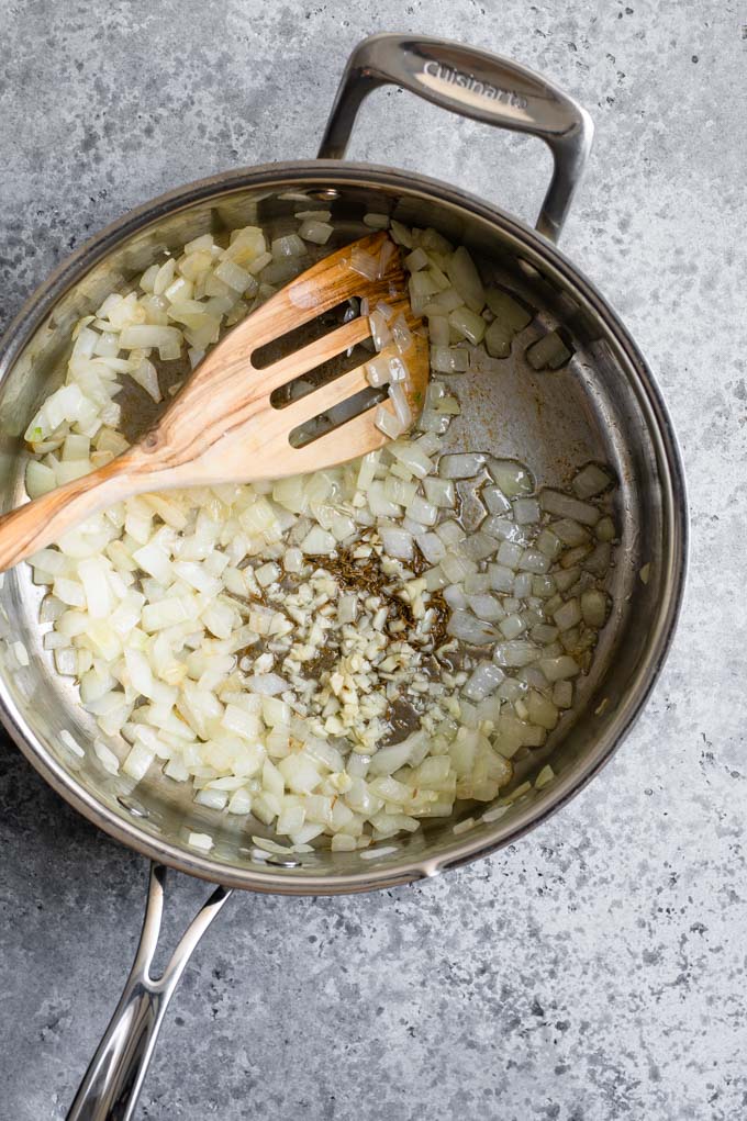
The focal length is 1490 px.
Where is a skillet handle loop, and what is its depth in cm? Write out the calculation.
Location: (471, 100)
Edges: (348, 59), (590, 147)
Apparent size = sqrt((590 - 348)^2 + (147 - 59)^2) = 258 px
True size: about 10.7 cm
Distance from the camera = focal length * true size / apparent size = 1490 * 10.7 / 258 = 61.8 cm
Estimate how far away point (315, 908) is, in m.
0.707
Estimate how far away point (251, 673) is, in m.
0.718
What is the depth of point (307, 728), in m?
0.713
